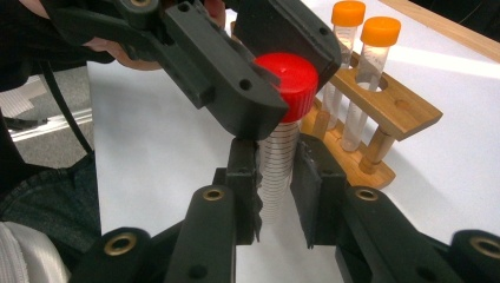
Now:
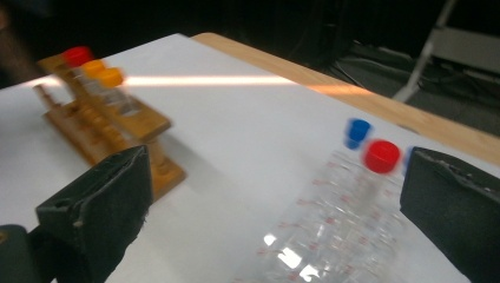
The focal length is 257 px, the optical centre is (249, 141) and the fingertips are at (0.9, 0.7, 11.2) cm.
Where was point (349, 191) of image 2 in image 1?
out of view
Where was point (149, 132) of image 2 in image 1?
[415, 126]
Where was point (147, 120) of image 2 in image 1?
[407, 106]
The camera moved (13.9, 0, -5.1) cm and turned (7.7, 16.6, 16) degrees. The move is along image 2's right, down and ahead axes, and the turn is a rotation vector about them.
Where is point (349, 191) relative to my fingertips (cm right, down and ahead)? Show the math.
In image 1: out of view, so can't triangulate
Depth ~ 20.0 cm
Right of the camera = (x - centre x) * depth / focal length = (349 - 249) * 20.0 / 257 = 7.8 cm
Down from the camera = (y - centre y) * depth / focal length = (191 - 141) * 20.0 / 257 = 3.9 cm
From the fingertips = (right, down, depth) - fingertips = (7.8, 3.9, 20.0) - (0.9, 0.7, 11.2) = (6.9, 3.2, 8.8) cm
Between the fingers? no
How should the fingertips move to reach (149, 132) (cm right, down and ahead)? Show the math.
In image 1: (415, 126)
Lens distortion: small
With the camera's turn undone = (415, 126) rotated by (-7.7, -16.6, -16) degrees = (319, 130)
Shift in x = 319 - 149 = 170 px
Pixels from centre = 319 - 249 = 70 px
Depth = (focal length * move right - pixels from centre * move ahead) / shift = (257 * 13.9 - 70 * (-5.1)) / 170 = (3572.3 - (-357)) / 170 = 3929.3 / 170 = 23.1 cm
Right of the camera = (x - centre x) * depth / focal length = (149 - 249) * 23.1 / 257 = -9.0 cm
Down from the camera = (y - centre y) * depth / focal length = (132 - 141) * 23.1 / 257 = -0.8 cm
From the fingertips = (right, down, depth) - fingertips = (-9.0, -0.8, 23.1) - (0.9, 0.7, 11.2) = (-9.9, -1.5, 11.9) cm
Between the fingers? no
